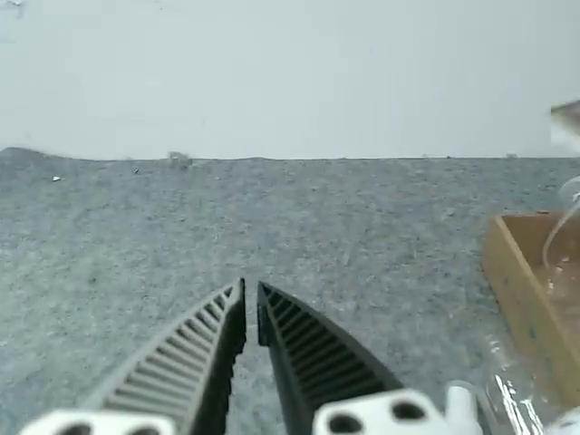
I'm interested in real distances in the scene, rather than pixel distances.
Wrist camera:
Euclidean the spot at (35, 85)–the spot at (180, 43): 25.8 cm
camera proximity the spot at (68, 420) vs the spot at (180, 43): the spot at (68, 420)
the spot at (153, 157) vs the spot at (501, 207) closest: the spot at (501, 207)
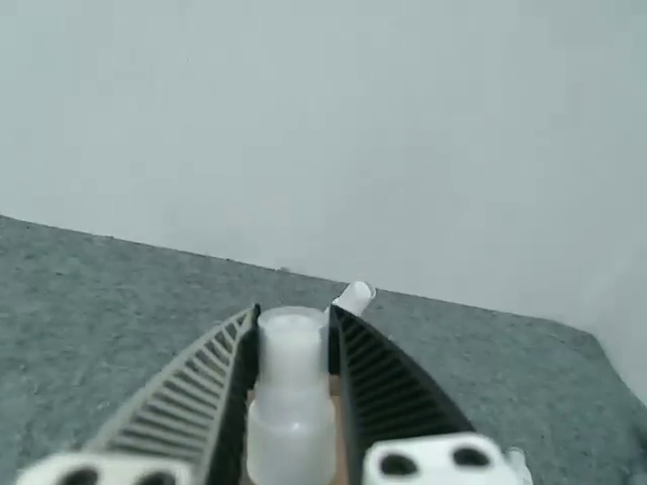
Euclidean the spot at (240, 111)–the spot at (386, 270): 25.0 cm
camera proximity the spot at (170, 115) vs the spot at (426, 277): the spot at (170, 115)
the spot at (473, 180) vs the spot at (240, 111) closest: the spot at (240, 111)
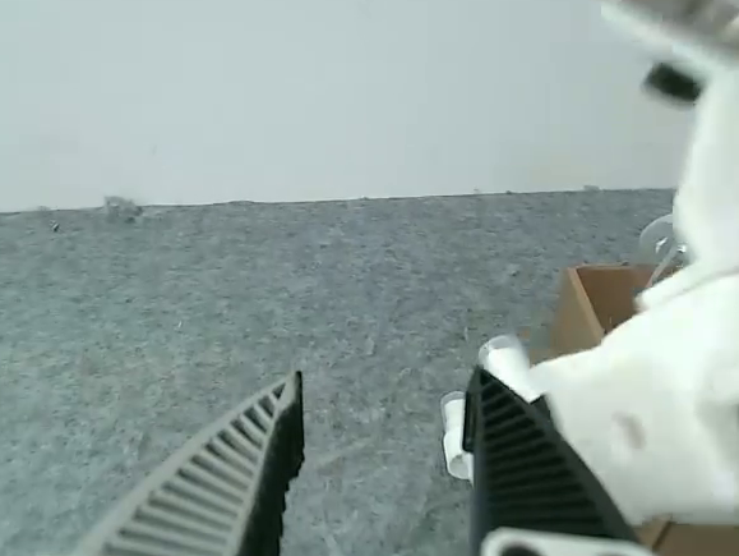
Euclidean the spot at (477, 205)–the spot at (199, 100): 29.0 cm
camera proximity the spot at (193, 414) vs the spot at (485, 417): the spot at (485, 417)
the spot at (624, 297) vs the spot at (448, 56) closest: the spot at (624, 297)
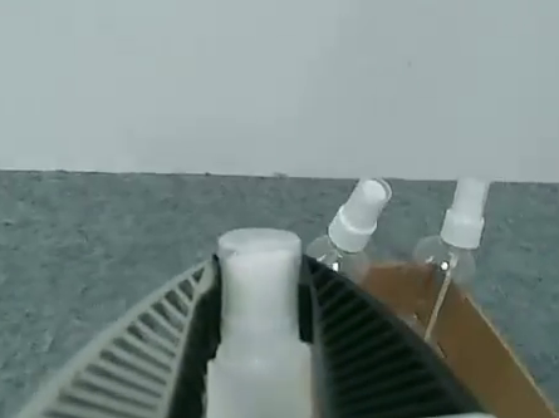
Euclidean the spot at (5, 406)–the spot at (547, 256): 49.2 cm
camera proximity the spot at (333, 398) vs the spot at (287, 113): the spot at (333, 398)
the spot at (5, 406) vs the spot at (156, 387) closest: the spot at (156, 387)
